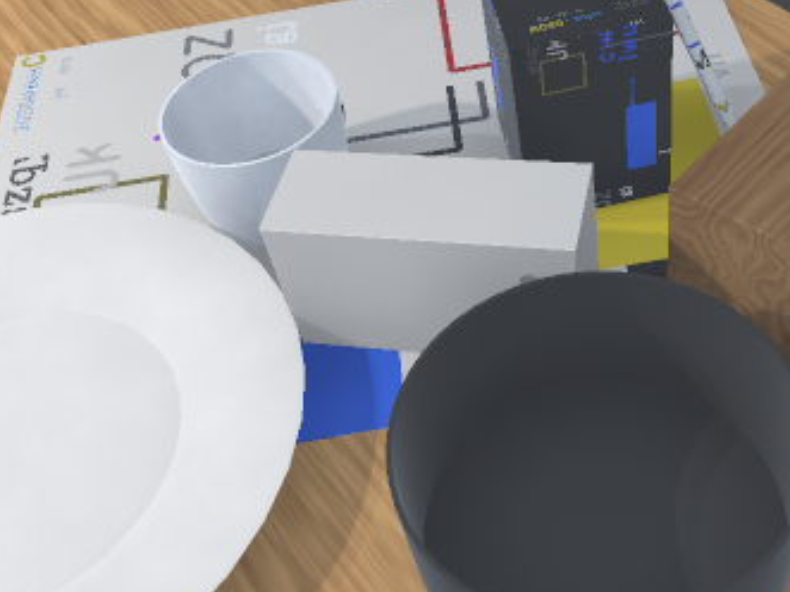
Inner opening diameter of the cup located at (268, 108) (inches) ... 2.8
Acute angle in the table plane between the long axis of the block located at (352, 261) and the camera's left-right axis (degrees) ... 14
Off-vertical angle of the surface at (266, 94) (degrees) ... 5
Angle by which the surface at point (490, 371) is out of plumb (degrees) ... 1
